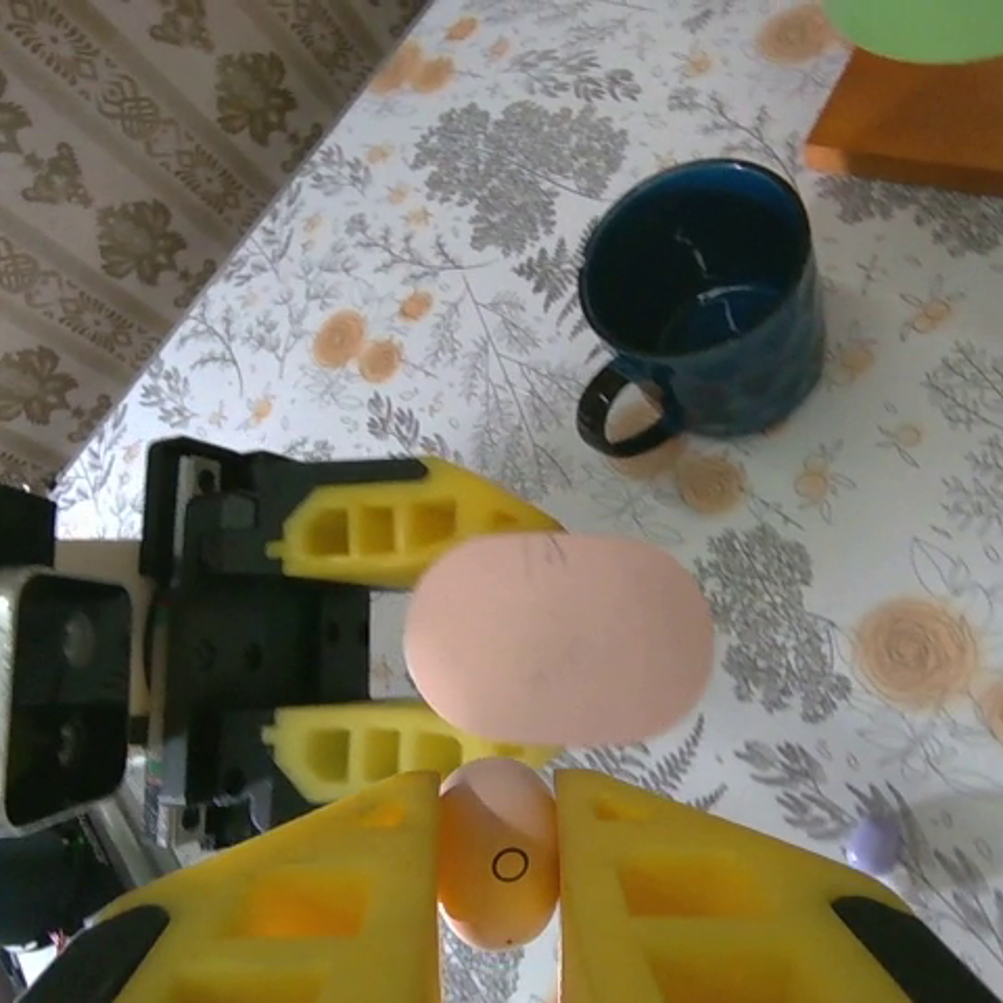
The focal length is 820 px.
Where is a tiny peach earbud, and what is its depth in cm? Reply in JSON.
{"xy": [496, 832], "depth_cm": 9.0}
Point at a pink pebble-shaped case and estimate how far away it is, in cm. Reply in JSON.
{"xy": [558, 638], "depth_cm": 15.2}
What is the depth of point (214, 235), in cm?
65.9
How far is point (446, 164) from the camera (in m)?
0.519
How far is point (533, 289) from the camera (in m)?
0.451
